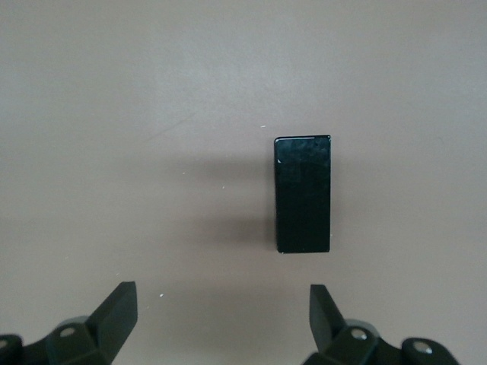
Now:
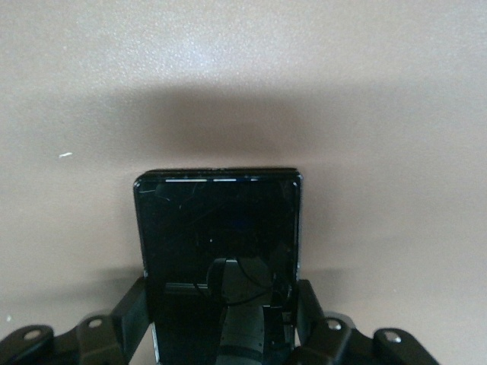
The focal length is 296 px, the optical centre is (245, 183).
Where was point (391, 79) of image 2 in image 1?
[374, 111]
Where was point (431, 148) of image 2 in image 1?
[388, 137]
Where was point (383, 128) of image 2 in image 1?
[371, 128]
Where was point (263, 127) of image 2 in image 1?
[330, 123]
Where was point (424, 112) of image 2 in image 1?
[385, 124]
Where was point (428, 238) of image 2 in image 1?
[386, 172]
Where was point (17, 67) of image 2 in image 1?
[256, 95]
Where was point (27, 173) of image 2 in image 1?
[248, 130]
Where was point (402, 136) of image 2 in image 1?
[378, 131]
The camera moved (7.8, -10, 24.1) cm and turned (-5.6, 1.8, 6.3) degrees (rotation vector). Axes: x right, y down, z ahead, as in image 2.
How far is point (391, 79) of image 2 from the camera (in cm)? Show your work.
Same point in image 1: (374, 111)
Lens distortion: small
With the camera's turn undone = (374, 111) rotated by (5.6, -1.8, -6.3) degrees = (357, 67)
Shift in x = 357 − 391 = -34 px
Pixels from centre = 357 − 245 = 112 px
Depth = (focal length × move right − pixels from centre × move ahead) ÷ shift = (296 × 7.8 − 112 × 24.1) ÷ (-34) = (2308.8 − 2699.2) ÷ (-34) = -390.4 ÷ (-34) = 11.5 cm
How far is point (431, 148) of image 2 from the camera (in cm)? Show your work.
Same point in image 1: (388, 137)
Lens distortion: small
With the camera's turn undone = (388, 137) rotated by (5.6, -1.8, -6.3) degrees = (372, 93)
Shift in x = 372 − 431 = -59 px
Pixels from centre = 372 − 245 = 127 px
Depth = (focal length × move right − pixels from centre × move ahead) ÷ shift = (296 × 7.8 − 127 × 24.1) ÷ (-59) = (2308.8 − 3060.7) ÷ (-59) = -751.9 ÷ (-59) = 12.7 cm
